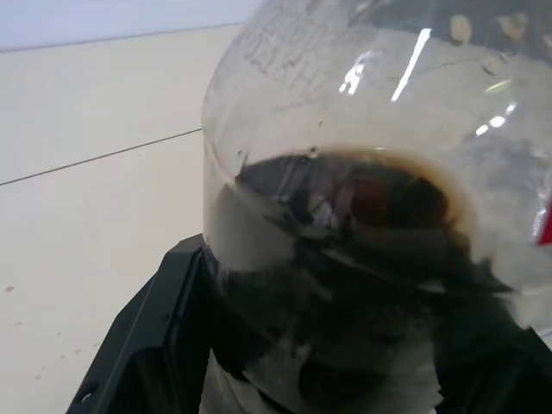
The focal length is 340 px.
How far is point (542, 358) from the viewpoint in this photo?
0.206 feet

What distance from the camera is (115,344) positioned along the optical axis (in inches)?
2.41

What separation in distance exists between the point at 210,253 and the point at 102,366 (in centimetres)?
3.0

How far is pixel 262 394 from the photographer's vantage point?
72 millimetres

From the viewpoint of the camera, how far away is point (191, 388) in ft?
0.22

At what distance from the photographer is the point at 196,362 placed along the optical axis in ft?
0.23

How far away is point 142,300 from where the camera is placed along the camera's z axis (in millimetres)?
67

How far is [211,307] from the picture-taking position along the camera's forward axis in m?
0.07

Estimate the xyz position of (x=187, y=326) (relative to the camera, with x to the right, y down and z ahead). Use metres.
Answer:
(-0.017, 0.023, 0.066)

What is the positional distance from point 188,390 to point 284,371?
0.02 metres

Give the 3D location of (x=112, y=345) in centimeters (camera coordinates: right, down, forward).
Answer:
(-3.0, 2.5, 6.1)

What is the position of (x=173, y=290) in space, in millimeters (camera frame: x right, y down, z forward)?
(-20, 16, 67)

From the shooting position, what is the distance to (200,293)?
72 millimetres

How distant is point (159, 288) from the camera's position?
0.223 ft
